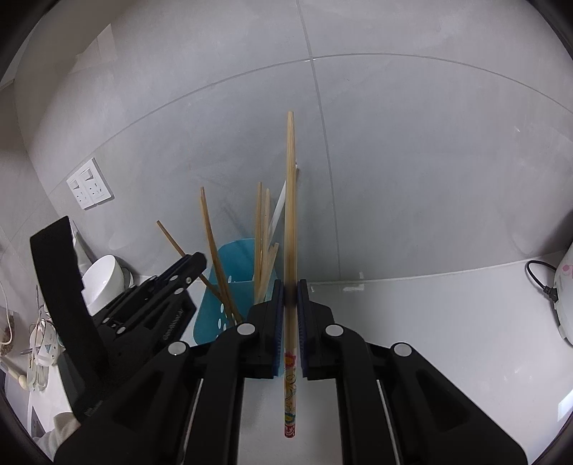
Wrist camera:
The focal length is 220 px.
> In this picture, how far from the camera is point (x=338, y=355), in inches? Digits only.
2.7
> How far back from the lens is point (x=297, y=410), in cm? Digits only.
22.5
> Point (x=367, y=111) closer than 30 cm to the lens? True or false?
True
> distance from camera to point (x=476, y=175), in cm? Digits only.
19.8
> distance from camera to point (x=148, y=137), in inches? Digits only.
8.9
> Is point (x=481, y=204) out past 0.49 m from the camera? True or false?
False
